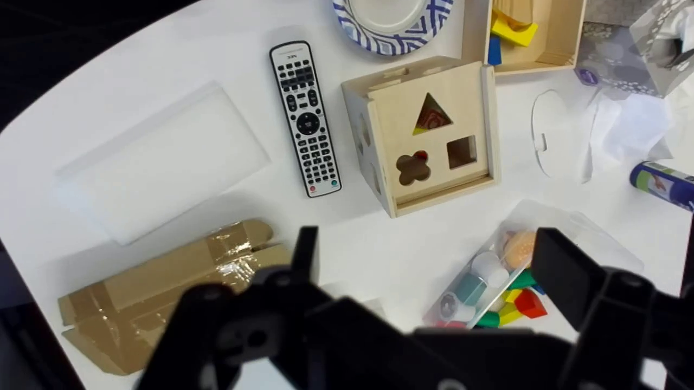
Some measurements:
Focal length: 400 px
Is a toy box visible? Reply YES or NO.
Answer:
YES
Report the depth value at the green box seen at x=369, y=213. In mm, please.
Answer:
I don't see a green box.
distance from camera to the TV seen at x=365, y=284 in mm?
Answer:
There isn't a TV in this view.
